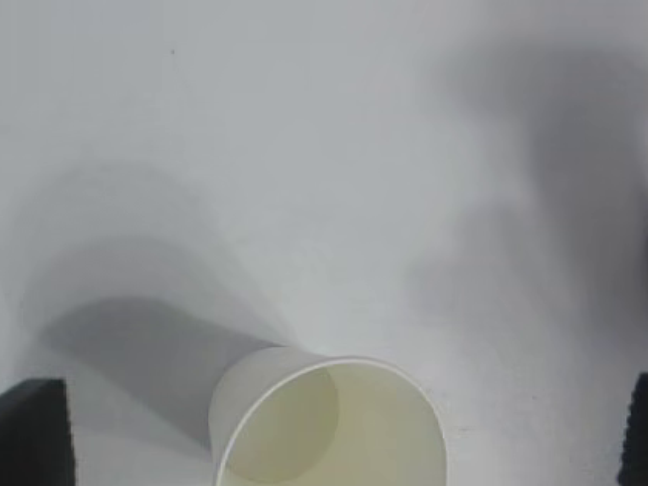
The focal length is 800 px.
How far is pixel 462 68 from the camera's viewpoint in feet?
1.091

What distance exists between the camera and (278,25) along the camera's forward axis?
309mm

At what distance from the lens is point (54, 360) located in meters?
0.288

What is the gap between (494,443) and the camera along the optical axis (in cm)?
34.2

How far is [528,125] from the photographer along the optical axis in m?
0.342

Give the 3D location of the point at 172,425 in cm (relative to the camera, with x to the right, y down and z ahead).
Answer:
(-5.7, 6.8, 30.1)

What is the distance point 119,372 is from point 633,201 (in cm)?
23.3

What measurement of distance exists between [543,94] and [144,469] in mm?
224

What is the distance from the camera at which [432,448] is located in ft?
0.847

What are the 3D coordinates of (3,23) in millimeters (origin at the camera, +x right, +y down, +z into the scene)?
(-109, -75, 280)

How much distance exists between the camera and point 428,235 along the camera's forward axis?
331mm

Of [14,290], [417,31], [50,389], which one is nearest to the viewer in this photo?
[50,389]

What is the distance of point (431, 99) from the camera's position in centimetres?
32.9

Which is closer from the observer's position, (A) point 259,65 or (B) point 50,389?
(B) point 50,389

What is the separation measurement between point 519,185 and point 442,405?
10.0 centimetres

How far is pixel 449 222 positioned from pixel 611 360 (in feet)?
0.332

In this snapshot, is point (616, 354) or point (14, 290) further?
point (616, 354)

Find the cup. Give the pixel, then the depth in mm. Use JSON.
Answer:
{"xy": [329, 474], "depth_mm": 306}
